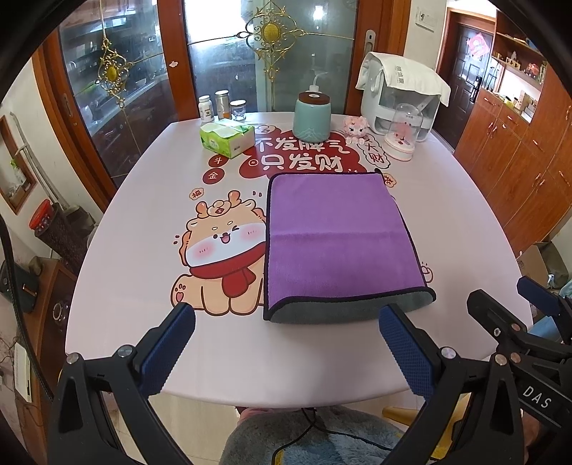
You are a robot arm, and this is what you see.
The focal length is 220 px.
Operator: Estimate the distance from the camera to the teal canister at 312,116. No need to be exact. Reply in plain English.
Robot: The depth at the teal canister at 312,116 is 53 cm.
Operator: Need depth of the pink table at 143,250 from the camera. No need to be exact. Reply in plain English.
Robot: Looking through the camera, the pink table at 143,250 is about 38 cm away.
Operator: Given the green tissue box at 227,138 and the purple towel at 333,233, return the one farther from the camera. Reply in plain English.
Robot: Between the green tissue box at 227,138 and the purple towel at 333,233, the object deeper in the scene is the green tissue box.
